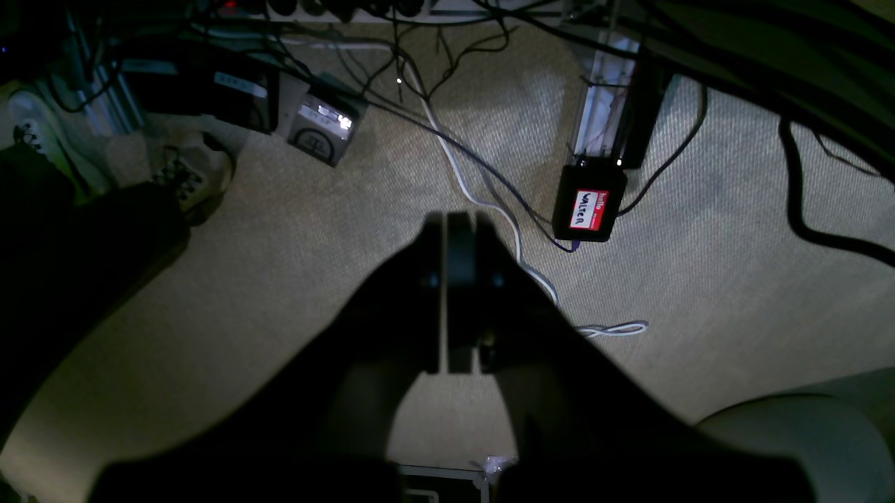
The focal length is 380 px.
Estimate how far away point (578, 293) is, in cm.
86.3
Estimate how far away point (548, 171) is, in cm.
69.3
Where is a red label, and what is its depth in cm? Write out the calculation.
Location: (587, 210)
Edge pixels: (583, 229), (593, 190)
Size in the image = √((593 − 583)² + (229 − 190)²) = 40 px
True size ≈ 7.2 cm
Depth = focal length × true size ÷ size in the image = 380 × 7.2 ÷ 40 = 68.4 cm
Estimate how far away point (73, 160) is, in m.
0.72
